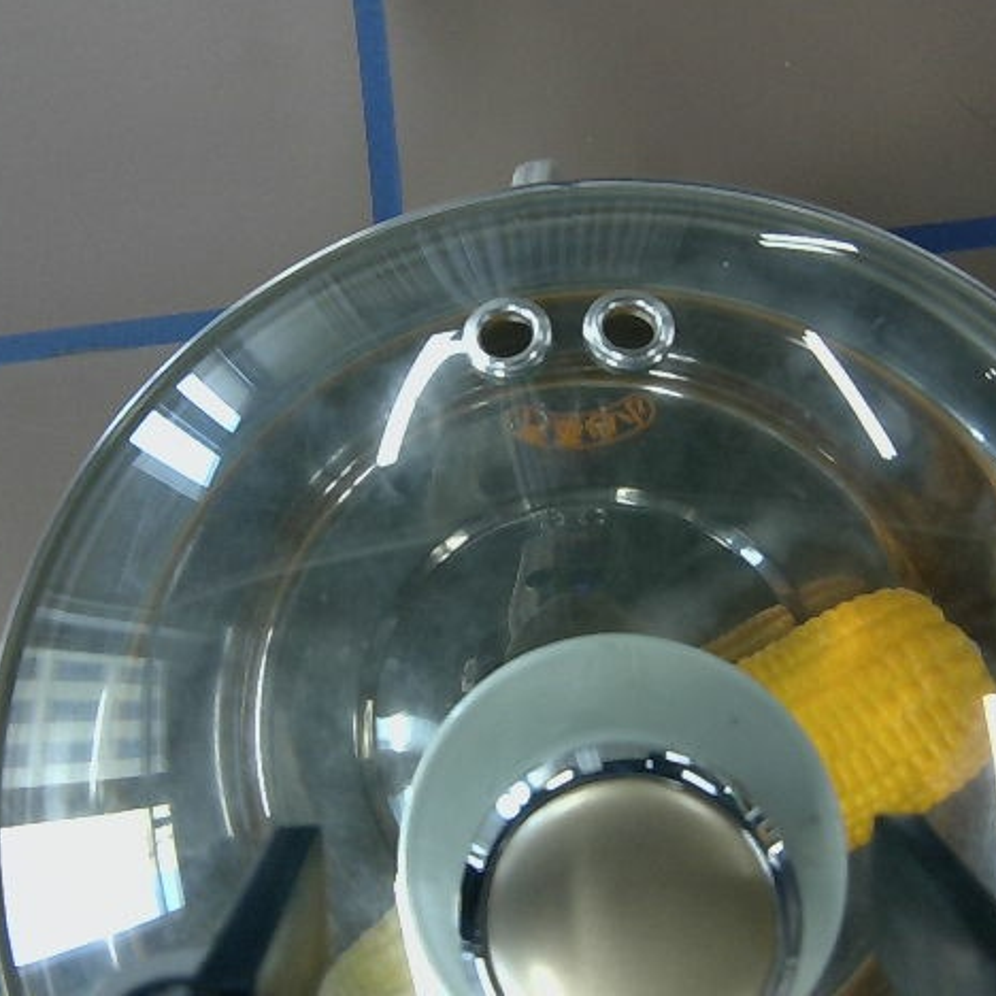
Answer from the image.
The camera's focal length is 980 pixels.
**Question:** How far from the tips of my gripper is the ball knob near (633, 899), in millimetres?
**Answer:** 37

